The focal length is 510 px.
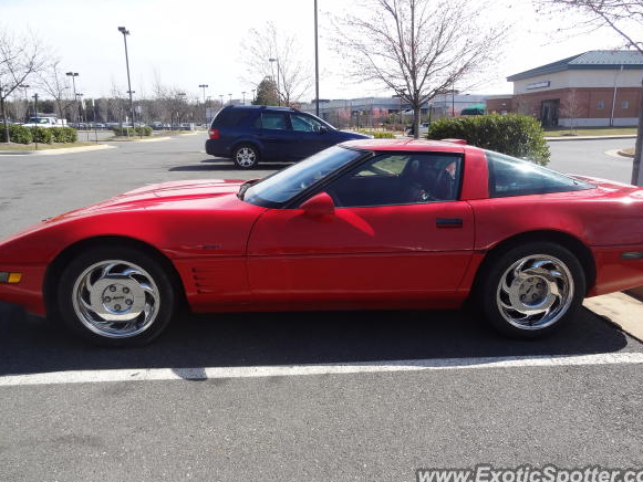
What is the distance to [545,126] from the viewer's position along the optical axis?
5201 centimetres

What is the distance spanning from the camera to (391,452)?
2206 mm

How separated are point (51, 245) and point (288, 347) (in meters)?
1.55

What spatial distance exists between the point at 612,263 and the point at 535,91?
189 ft

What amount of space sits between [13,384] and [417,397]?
2182 mm

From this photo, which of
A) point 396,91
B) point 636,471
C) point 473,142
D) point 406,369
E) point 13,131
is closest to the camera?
point 636,471

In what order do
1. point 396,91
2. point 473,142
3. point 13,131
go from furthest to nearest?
1. point 13,131
2. point 396,91
3. point 473,142

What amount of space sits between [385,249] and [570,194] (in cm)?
137

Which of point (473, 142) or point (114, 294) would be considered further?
point (473, 142)

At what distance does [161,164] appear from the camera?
1596 centimetres

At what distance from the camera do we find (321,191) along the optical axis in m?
3.23

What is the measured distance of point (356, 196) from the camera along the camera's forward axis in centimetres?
328

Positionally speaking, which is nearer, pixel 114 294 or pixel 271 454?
pixel 271 454

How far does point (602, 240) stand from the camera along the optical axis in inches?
130

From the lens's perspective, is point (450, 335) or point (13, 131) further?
point (13, 131)

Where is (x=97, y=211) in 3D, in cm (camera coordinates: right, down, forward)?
(-143, -19, 330)

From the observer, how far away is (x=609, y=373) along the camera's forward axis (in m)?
2.91

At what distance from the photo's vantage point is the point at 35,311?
3.17m

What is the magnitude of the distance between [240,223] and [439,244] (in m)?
1.24

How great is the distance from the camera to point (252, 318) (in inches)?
147

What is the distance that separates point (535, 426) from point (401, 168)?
70.1 inches

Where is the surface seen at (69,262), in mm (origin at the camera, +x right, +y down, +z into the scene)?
(-1538, 131, 3139)

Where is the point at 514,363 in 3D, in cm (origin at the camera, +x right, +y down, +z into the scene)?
(116, 73, 305)
